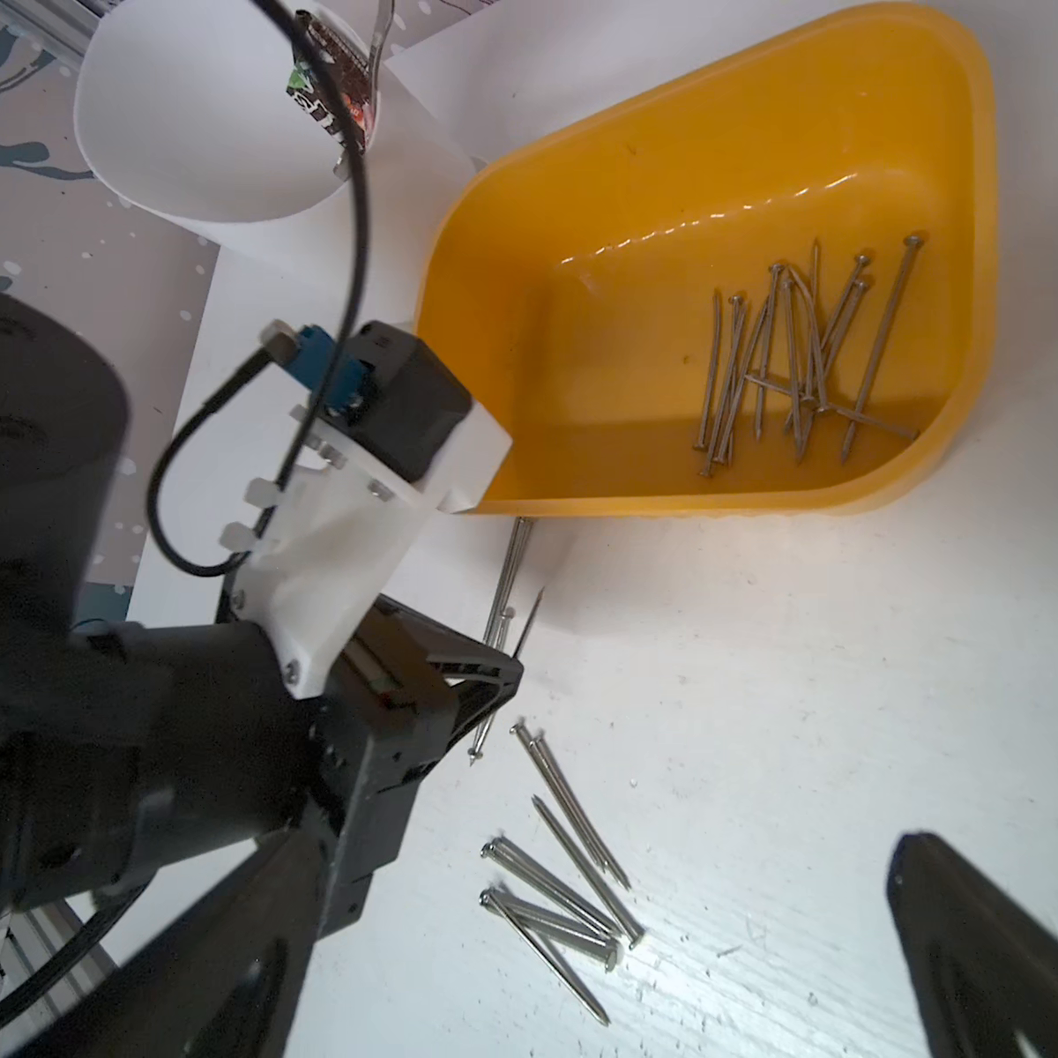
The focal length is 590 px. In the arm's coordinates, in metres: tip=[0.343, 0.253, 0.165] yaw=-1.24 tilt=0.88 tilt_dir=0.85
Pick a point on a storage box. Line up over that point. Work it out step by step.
Storage box: at (635, 210)
Spot straight below the gripper: (817, 770)
Error right in the picture ~ -0.063 m
Error up in the picture ~ 0.242 m
Picture right, in the arm's axes = (cos(yaw), sin(yaw)) = (cos(-1.24), sin(-1.24)) = (0.325, -0.946)
Picture up, in the arm's axes = (-sin(yaw), cos(yaw)) = (0.946, 0.325)
Move = error right * picture right + error up * picture up = -0.063 * (0.325, -0.946) + 0.242 * (0.946, 0.325) = (0.208, 0.138) m
Target = tip + move = (0.343, 0.253) + (0.208, 0.138) = (0.551, 0.391) m
Length of the move = sqrt(0.208**2 + 0.138**2) = 0.250 m
Lined up before moving (within 0.02 m)? 0.250 >= 0.02, so no
